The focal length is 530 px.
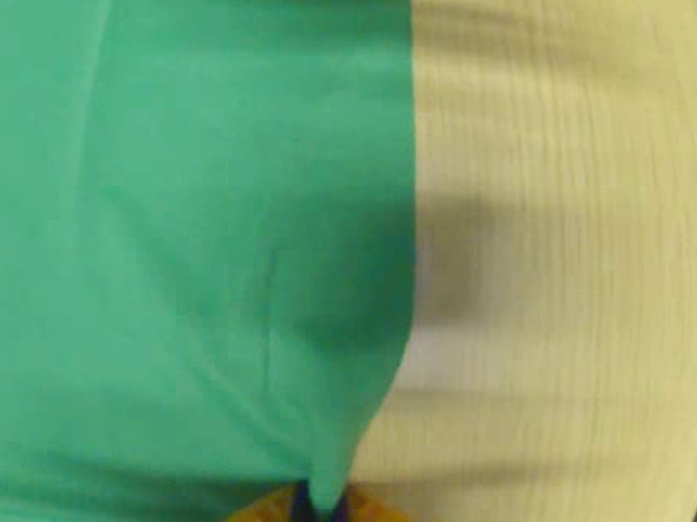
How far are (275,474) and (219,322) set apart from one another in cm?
5.0

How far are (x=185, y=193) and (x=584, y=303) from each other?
0.115 metres

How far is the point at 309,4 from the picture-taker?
0.449 ft

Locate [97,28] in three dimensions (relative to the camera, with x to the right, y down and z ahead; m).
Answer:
(-0.075, -0.082, 0.131)

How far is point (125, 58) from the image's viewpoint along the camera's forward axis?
0.131 meters

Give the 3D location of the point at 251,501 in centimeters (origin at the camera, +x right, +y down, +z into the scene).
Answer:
(-2.6, 7.6, 12.8)

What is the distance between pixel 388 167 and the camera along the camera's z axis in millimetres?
136

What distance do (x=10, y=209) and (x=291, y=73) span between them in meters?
0.092

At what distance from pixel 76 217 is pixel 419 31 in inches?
4.55

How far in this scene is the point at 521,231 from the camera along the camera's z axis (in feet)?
0.452

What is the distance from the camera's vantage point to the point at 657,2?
0.148 meters

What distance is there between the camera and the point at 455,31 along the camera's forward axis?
141mm

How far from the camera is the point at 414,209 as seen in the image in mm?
137

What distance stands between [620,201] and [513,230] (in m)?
0.038

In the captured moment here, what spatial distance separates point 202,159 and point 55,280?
56 millimetres

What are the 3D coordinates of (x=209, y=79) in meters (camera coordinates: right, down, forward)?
(-0.038, -0.057, 0.133)

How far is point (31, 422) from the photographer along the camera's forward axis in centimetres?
12.4

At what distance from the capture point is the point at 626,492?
0.442ft
